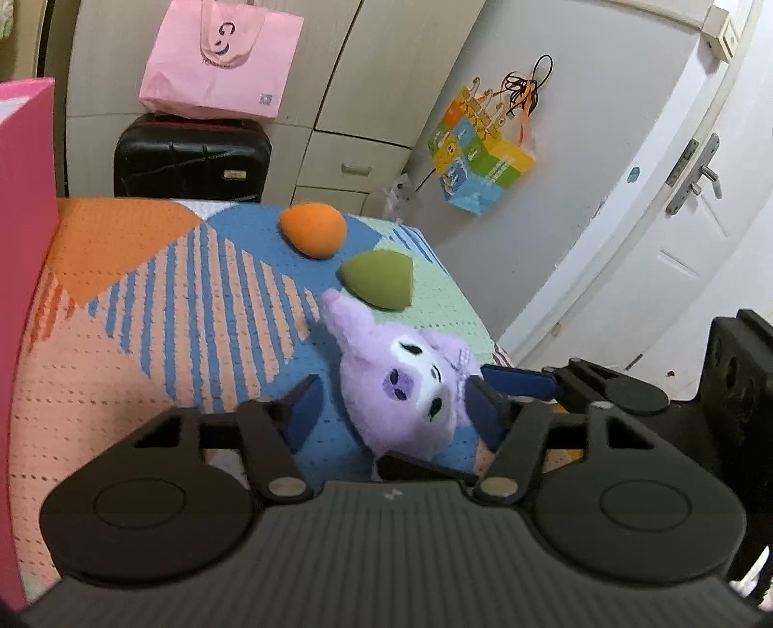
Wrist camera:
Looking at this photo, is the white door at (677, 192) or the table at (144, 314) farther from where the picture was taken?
the white door

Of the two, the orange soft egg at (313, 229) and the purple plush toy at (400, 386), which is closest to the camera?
the purple plush toy

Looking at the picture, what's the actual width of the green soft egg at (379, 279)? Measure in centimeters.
roughly 5.1 cm

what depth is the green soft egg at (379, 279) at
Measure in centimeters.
roughly 24.3 cm

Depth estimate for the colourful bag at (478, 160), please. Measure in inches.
roughly 27.6 in

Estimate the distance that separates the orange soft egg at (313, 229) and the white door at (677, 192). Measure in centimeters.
roughly 73.7 cm

